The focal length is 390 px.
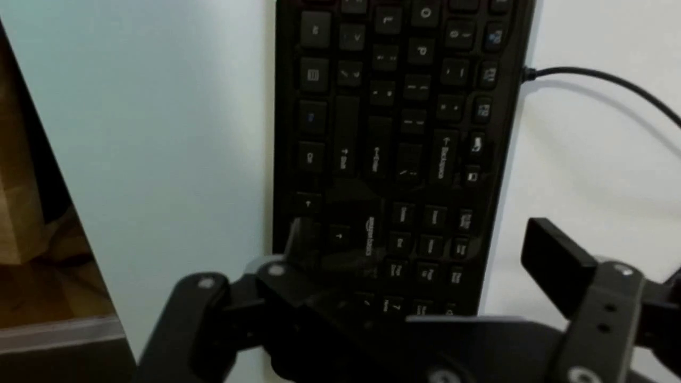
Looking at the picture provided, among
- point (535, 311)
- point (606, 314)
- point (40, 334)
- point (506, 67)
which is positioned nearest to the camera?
point (606, 314)

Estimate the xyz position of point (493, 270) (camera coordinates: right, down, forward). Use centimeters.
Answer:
(9.8, 5.1, 25.5)

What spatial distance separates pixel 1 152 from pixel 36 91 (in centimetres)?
5.7

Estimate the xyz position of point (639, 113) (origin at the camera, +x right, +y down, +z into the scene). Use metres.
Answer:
(0.166, -0.045, 0.220)

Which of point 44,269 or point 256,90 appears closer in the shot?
point 256,90

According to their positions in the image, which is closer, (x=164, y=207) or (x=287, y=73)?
(x=287, y=73)

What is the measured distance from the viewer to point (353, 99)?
0.719 feet

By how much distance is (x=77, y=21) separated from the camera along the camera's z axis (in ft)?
0.76

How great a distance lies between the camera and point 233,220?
26.6 centimetres

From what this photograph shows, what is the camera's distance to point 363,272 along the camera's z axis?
0.819 feet

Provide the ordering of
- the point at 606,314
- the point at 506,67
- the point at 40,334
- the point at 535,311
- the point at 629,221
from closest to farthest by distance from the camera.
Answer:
the point at 606,314, the point at 506,67, the point at 629,221, the point at 535,311, the point at 40,334

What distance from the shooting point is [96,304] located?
1.18 m

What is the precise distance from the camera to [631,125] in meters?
0.22

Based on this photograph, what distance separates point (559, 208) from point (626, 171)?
0.04 meters

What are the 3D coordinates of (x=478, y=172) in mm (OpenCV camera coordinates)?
(77, -12, 222)

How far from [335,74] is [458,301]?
6.22 inches

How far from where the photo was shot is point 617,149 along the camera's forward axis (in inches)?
8.93

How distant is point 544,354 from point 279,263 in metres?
0.07

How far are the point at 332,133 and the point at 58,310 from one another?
4.459 feet

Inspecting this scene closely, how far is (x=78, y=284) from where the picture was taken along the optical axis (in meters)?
1.17

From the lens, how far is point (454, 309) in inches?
9.76

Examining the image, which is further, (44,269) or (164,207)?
(44,269)
